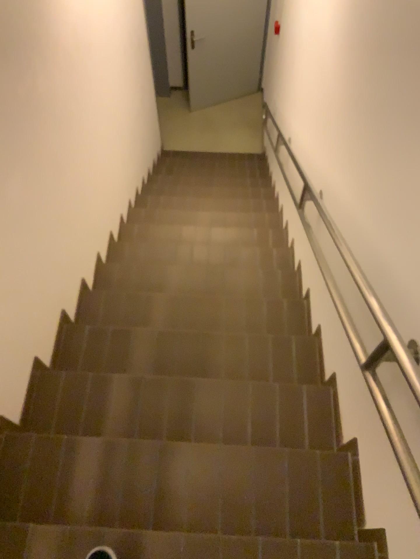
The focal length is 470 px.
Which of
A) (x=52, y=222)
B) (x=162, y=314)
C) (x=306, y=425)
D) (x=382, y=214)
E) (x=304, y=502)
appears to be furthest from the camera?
(x=162, y=314)

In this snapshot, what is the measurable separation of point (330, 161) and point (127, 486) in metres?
1.53

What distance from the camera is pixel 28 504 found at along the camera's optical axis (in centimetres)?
148

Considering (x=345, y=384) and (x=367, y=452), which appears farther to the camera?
(x=345, y=384)

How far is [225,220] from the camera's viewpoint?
356cm

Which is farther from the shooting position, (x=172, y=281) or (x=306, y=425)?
(x=172, y=281)

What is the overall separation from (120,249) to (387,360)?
84.3 inches

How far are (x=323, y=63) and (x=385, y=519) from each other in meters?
1.93

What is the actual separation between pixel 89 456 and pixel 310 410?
84 centimetres

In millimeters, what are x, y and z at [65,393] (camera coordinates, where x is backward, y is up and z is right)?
(-1869, -475, -571)

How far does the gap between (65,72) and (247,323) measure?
1452 millimetres

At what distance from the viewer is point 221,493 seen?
1.50 metres

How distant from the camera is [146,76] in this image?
4492mm

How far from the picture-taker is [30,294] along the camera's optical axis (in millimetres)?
1771

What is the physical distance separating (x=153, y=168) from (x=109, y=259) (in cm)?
210

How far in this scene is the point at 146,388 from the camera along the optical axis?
1.91 meters

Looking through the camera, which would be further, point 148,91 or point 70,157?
point 148,91

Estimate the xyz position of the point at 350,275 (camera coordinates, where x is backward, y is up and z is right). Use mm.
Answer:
(-1764, -5, 529)

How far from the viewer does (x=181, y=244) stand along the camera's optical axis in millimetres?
3166

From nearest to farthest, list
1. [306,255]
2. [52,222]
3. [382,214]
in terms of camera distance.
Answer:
[382,214], [52,222], [306,255]

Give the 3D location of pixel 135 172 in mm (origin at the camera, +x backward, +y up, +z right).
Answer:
(-3988, 862, -624)

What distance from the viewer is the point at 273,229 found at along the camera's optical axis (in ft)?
11.3

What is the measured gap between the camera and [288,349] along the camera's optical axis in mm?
2168
